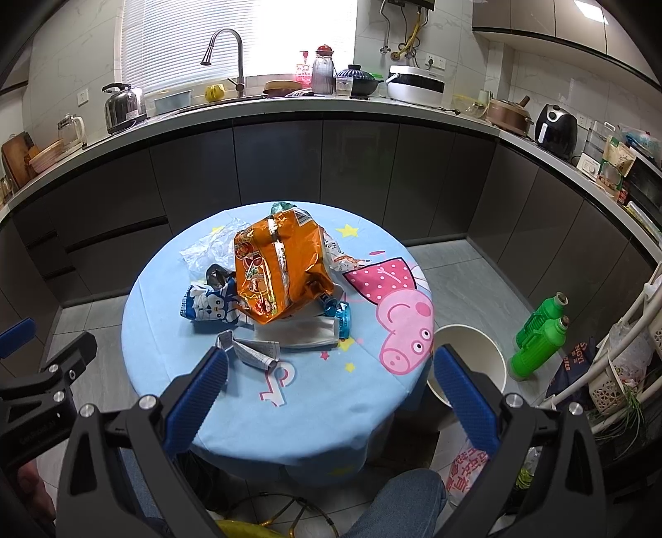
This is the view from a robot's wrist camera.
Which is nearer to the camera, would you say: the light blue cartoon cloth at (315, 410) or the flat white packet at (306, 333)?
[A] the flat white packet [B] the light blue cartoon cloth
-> B
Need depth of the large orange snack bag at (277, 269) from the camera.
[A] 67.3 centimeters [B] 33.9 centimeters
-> B
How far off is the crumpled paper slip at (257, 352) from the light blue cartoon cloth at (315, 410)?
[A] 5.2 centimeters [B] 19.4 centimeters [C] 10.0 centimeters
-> C
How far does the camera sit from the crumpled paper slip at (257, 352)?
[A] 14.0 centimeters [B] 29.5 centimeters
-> B
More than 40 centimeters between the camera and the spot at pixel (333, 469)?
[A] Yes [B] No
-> B
